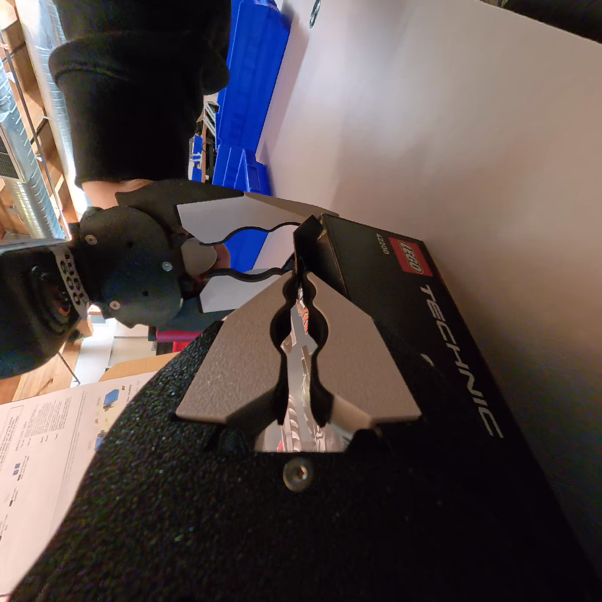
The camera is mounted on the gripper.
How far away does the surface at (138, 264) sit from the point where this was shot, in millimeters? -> 153 mm
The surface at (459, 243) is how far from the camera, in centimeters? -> 16.6 cm
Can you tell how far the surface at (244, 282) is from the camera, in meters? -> 0.169 m
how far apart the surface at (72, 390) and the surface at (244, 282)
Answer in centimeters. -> 55.0 cm
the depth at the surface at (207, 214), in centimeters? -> 15.3 cm
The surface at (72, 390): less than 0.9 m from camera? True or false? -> True
